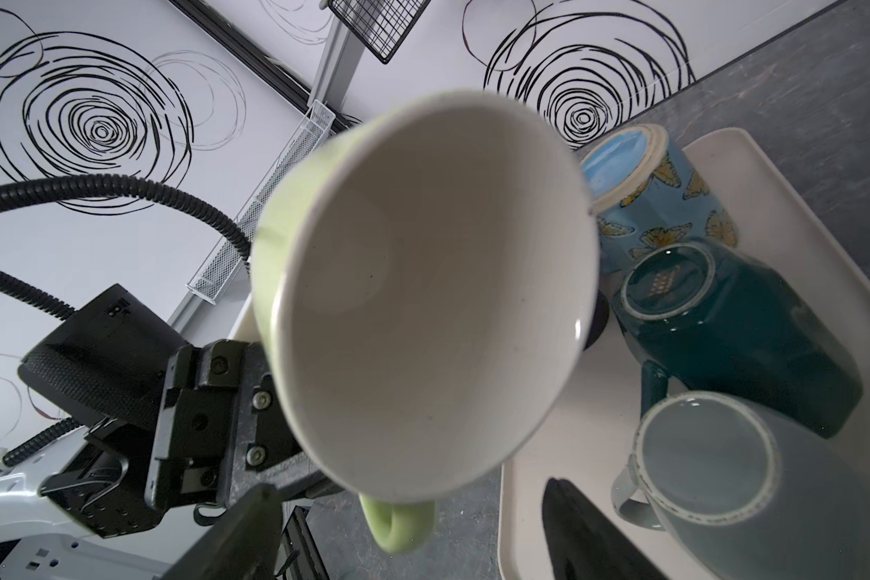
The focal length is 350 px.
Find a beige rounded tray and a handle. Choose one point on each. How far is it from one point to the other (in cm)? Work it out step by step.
Beige rounded tray: at (578, 448), depth: about 30.1 cm
Handle: at (391, 530), depth: about 10.0 cm
Difference in the image plane: about 16.3 cm
Depth difference = 30.1 - 10.0 = 20.1 cm
Straight-line distance = sqrt(difference in the image plane^2 + depth difference^2) = sqrt(16.3^2 + 20.1^2) = 25.9 cm
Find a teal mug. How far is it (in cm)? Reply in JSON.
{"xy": [713, 317], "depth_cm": 16.6}
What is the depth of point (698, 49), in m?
0.43
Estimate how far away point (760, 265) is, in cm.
17.4
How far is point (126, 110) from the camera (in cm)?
67.4
